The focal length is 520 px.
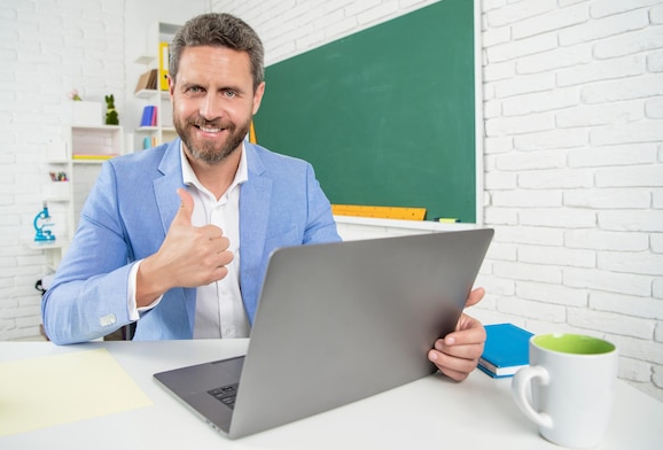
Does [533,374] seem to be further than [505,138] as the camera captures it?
No

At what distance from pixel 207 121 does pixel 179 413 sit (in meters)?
0.91

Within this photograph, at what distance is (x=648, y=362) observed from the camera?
1.83 m

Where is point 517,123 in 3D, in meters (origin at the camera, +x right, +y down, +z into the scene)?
(0.79, -0.43, 2.21)

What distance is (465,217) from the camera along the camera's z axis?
2395 millimetres

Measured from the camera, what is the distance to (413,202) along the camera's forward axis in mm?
2672

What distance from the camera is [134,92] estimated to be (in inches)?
190

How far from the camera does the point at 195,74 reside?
55.1 inches

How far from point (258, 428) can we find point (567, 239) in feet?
5.65

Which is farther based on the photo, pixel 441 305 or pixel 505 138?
pixel 505 138

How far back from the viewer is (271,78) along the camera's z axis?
12.5ft

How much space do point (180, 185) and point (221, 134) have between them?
0.19m

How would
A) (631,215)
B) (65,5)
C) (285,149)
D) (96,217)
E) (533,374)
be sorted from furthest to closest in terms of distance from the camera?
(65,5) → (285,149) → (631,215) → (96,217) → (533,374)

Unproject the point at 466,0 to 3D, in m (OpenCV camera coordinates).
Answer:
(0.62, -1.02, 2.37)

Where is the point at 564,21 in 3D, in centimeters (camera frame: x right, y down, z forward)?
(91, -79, 202)

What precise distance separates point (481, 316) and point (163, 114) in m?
3.45

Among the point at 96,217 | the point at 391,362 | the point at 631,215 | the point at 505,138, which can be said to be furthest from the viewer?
the point at 505,138

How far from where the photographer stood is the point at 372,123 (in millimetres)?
2903

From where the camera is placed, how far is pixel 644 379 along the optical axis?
6.07 ft

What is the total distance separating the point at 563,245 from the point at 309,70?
2035mm

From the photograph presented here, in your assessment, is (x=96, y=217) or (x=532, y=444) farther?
(x=96, y=217)

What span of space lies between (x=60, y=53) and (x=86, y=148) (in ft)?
2.74

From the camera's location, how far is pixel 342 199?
317 centimetres
